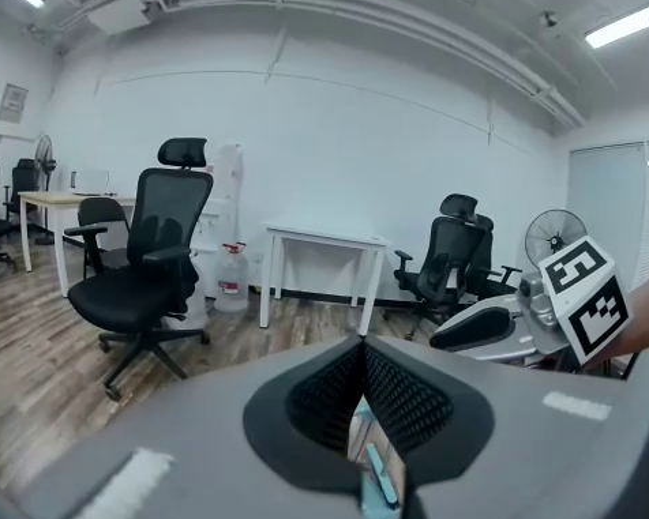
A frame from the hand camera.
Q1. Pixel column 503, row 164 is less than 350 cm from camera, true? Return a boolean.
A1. True

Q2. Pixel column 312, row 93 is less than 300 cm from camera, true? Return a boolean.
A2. True

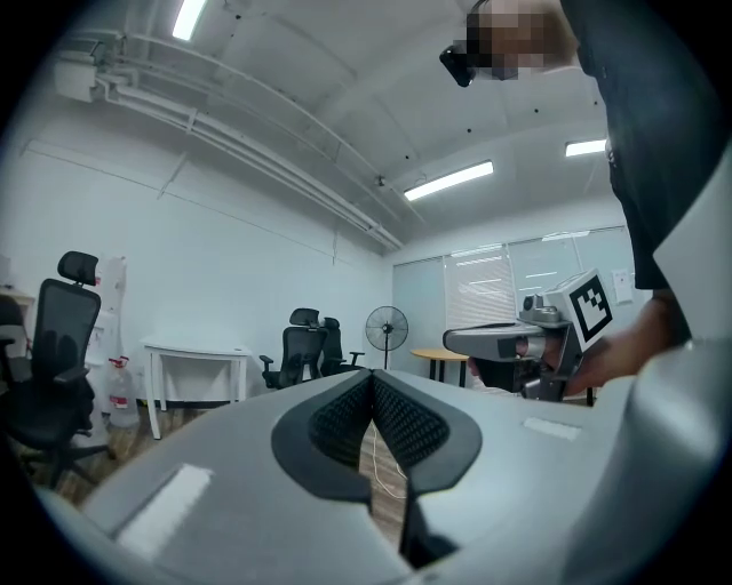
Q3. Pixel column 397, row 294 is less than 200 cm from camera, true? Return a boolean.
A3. False

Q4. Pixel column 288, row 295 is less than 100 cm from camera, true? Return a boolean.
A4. False

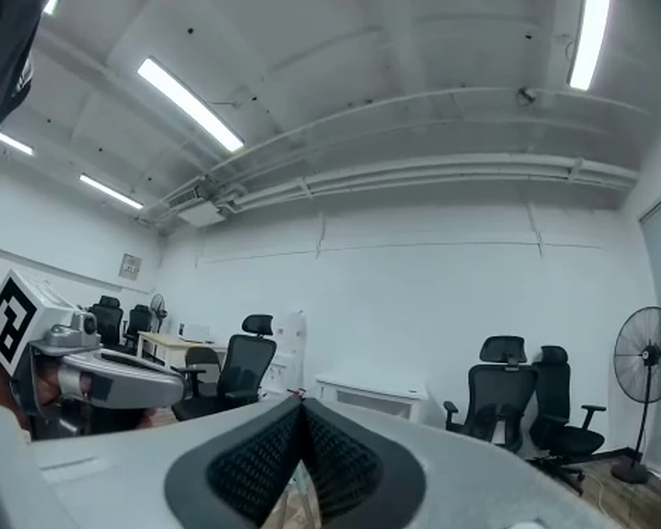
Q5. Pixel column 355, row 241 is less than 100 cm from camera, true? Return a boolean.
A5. False

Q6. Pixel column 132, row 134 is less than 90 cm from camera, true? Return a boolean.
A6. False

